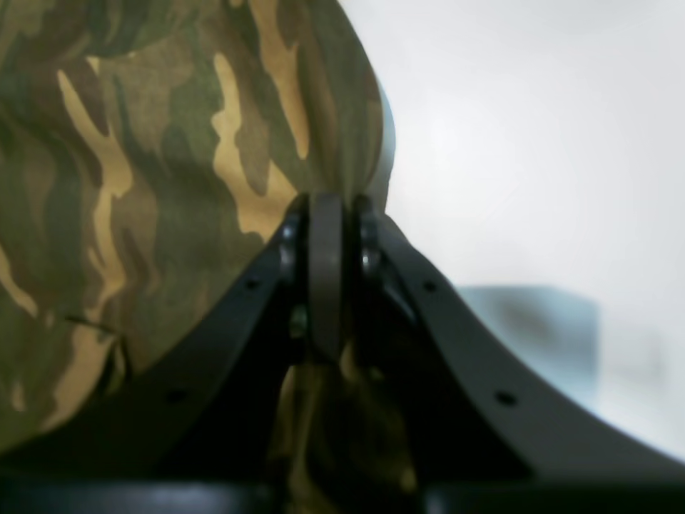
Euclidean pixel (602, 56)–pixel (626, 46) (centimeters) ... 0.6
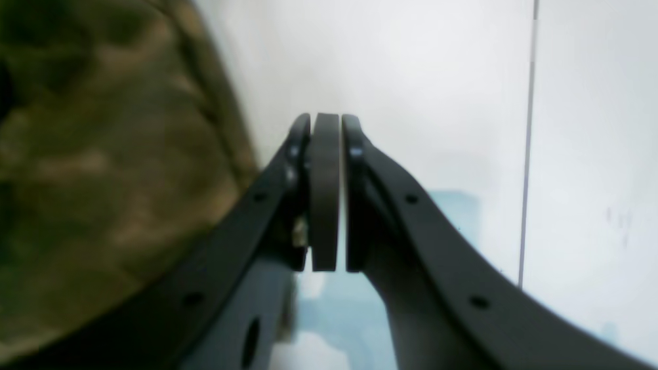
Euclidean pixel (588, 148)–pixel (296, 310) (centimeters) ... 15.3
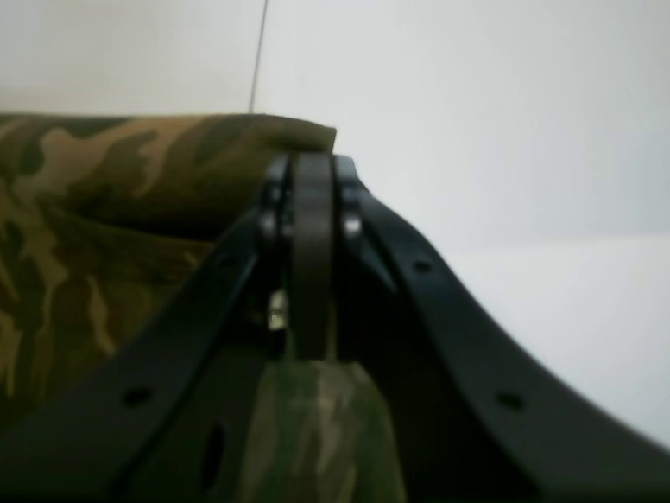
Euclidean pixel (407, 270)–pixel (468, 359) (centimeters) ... 2.1
